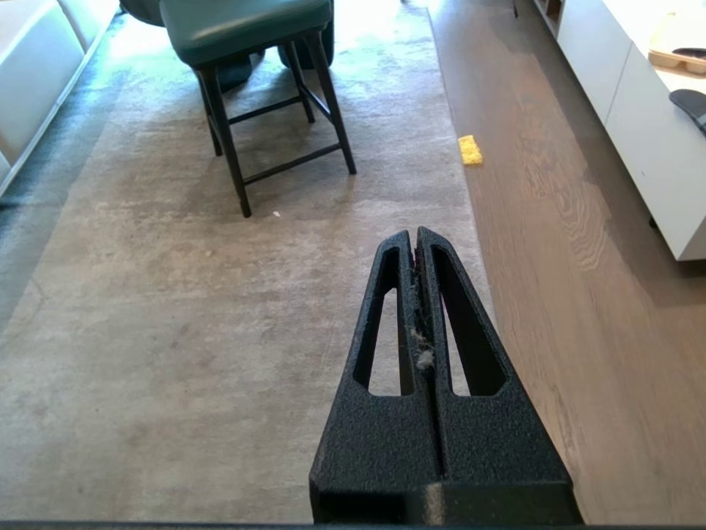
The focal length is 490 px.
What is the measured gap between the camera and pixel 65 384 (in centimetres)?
132.2

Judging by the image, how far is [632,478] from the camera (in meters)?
1.018

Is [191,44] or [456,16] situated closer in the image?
[191,44]

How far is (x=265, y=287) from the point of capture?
1.448m

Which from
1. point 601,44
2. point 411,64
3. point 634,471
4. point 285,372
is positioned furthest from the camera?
point 411,64

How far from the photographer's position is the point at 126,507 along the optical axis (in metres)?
1.108

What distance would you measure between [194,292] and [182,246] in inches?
7.88

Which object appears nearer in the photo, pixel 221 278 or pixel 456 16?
pixel 221 278

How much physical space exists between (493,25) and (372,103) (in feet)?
2.681

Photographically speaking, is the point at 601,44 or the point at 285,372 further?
the point at 601,44

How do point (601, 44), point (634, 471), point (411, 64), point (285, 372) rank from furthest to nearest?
point (411, 64) → point (601, 44) → point (285, 372) → point (634, 471)

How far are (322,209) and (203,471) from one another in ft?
2.804

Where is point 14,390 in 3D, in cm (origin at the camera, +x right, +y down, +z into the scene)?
(-90.1, 33.6, 132.6)

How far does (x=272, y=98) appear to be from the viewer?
205.7 centimetres

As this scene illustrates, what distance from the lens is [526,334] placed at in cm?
126.0

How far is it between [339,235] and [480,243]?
43.3cm

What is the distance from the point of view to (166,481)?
3.716 feet

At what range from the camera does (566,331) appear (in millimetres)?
1252

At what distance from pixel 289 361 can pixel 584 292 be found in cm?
82.1

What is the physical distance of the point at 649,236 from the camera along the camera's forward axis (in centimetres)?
141.5

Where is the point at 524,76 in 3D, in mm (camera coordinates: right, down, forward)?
(703, -774, 1991)

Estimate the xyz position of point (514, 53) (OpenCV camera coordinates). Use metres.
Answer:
(0.704, -0.915, 2.104)

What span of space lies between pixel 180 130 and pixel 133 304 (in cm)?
84.5
